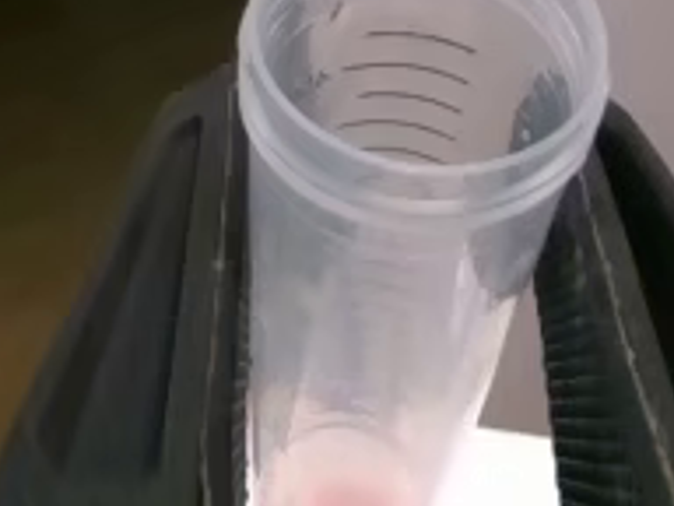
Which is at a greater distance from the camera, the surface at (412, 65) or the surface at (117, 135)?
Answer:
the surface at (117, 135)
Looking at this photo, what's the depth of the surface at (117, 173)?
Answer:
around 2.11 metres
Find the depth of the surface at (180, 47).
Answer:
around 2.46 metres
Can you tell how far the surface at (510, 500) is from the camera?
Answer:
around 0.39 metres
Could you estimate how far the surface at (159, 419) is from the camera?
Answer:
around 0.08 metres
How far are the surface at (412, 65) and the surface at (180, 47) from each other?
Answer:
around 2.41 metres
